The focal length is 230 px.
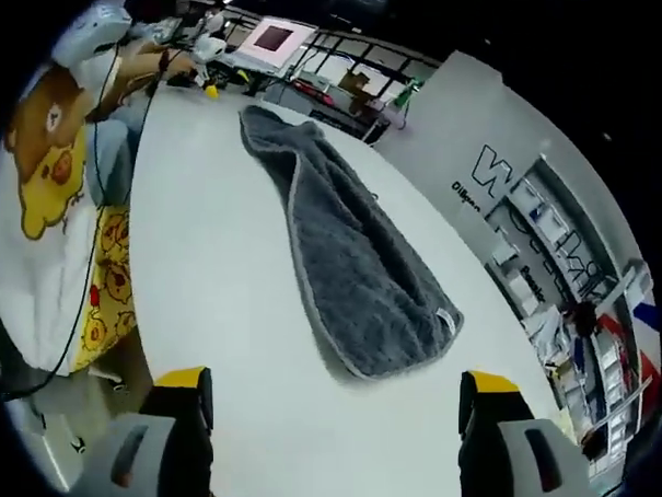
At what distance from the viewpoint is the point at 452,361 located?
0.930 ft

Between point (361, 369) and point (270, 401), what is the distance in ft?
0.275

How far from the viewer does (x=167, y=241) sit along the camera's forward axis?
0.169 meters

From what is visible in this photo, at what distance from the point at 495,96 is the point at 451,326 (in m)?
3.195

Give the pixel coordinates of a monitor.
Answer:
(273, 36)

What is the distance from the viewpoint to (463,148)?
2341mm

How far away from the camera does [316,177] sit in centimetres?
35.2

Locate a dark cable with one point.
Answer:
(91, 259)

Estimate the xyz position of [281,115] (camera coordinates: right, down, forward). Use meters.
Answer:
(-0.179, -0.483, 0.722)

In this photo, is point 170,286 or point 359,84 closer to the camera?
point 170,286

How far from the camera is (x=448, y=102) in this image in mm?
2272

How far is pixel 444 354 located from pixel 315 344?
20.2 centimetres

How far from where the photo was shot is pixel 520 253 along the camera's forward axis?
2058 millimetres

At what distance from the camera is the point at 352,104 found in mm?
2666

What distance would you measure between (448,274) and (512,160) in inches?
103.64

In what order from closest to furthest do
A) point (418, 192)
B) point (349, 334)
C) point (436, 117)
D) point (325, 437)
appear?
point (325, 437)
point (349, 334)
point (418, 192)
point (436, 117)

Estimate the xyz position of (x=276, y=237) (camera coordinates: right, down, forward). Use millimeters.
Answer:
(-63, -13, 260)

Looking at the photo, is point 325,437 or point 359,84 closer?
point 325,437

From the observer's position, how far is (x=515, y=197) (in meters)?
1.655
